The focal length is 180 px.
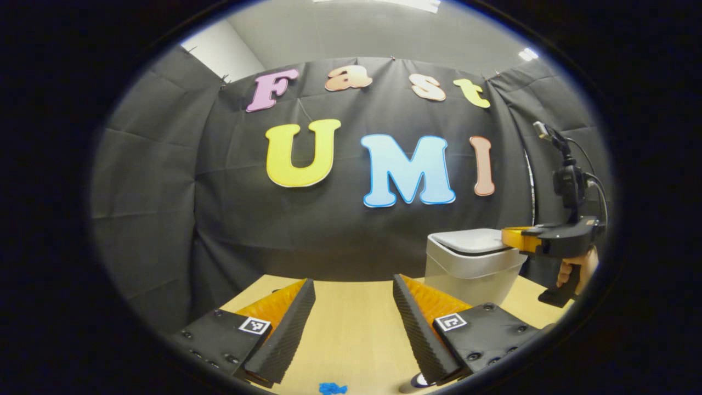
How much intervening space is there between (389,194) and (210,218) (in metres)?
0.952

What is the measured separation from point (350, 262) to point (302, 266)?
0.225 metres

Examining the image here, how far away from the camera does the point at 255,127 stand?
0.713 meters

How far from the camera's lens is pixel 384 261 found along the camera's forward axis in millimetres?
715

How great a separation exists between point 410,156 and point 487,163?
411mm

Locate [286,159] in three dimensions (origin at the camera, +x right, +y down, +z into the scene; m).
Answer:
(-0.280, -0.210, 0.707)

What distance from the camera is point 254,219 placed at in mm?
727

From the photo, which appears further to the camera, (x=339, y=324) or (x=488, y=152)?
(x=488, y=152)

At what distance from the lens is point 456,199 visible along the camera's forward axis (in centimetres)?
67.0

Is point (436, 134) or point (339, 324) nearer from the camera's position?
point (339, 324)

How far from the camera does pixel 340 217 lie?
2.321ft

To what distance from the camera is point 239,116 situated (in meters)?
0.715

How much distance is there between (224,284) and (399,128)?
4.598 ft

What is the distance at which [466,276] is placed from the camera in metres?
0.257

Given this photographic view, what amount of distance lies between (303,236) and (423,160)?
629mm

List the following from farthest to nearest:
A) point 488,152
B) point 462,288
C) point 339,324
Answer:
point 488,152 > point 339,324 > point 462,288

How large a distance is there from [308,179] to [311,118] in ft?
1.067

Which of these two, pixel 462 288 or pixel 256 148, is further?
pixel 256 148

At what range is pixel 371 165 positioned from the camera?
2.267 feet

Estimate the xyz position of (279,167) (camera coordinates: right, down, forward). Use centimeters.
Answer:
(-31.0, -17.3, 71.0)

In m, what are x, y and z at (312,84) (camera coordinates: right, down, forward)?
(-0.199, -0.694, 0.697)

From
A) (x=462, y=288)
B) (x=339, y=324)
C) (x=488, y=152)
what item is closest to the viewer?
(x=462, y=288)

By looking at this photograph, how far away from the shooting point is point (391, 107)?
0.685m
